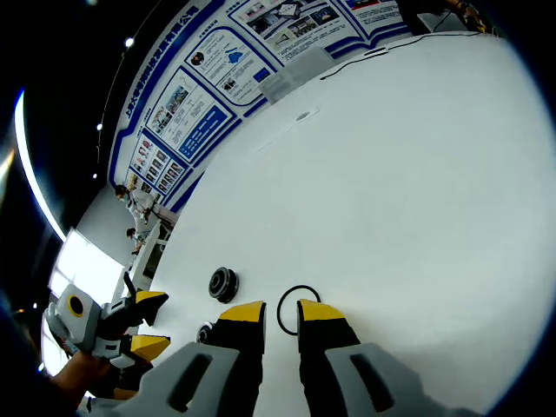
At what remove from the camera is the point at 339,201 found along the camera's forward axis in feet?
0.577

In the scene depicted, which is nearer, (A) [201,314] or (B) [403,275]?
(B) [403,275]

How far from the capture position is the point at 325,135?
10.95 inches

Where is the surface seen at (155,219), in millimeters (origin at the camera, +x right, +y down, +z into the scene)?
(-1555, 50, 1873)

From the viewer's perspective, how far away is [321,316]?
8.9 centimetres

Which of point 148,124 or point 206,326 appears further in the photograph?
point 148,124

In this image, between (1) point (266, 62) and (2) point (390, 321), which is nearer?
(2) point (390, 321)

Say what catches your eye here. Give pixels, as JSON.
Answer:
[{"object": "loose black rubber ring", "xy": [279, 311]}]

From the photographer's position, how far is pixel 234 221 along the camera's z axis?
309 mm

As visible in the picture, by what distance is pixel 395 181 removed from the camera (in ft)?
0.460

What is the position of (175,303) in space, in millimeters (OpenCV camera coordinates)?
(-213, 178, 295)

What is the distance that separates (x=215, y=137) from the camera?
2.205 metres

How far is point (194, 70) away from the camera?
1458mm

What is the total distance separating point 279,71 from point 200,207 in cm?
81.2

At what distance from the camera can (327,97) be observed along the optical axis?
1.318ft

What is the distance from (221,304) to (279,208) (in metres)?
0.145

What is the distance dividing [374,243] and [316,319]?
0.240 feet

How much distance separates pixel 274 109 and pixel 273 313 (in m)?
0.871
